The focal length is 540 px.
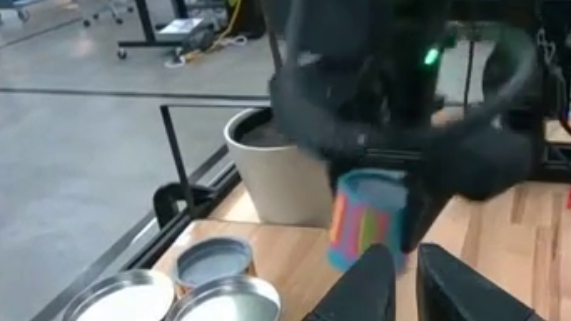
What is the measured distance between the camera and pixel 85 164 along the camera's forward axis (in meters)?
3.090

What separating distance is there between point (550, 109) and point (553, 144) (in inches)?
4.12

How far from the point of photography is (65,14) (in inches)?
251.76

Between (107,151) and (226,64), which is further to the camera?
(226,64)

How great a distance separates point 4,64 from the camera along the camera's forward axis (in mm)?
5278

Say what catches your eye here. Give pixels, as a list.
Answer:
- held can (368, 216)

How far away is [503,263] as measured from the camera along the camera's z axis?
0.526m

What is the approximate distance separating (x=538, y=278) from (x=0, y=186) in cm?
301.0

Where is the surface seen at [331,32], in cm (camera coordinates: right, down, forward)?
(2.2, -6.0, 25.5)

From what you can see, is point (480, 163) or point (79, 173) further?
point (79, 173)

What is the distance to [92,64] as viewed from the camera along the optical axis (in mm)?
4864

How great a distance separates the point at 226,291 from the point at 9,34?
6478 mm

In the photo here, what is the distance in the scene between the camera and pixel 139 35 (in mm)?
5403

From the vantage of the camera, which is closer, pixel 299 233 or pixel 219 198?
pixel 299 233

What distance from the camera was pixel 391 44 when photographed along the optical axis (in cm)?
27.0

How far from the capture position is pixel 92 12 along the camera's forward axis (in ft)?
20.218

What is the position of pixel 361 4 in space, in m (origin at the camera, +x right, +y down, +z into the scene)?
(0.034, -0.069, 0.239)

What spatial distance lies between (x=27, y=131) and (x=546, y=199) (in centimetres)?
362.4
